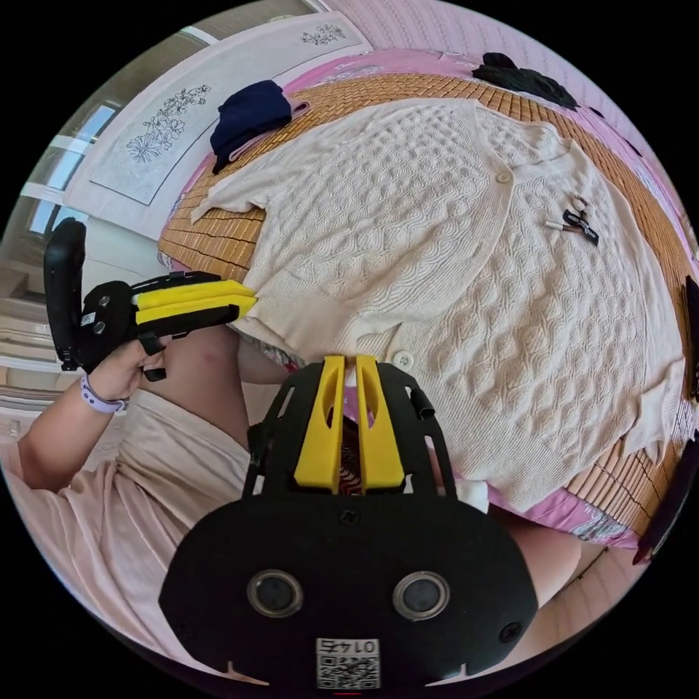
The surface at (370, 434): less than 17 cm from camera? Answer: yes
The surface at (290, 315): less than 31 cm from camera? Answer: yes
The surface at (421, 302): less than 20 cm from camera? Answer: yes
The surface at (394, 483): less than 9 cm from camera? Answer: yes
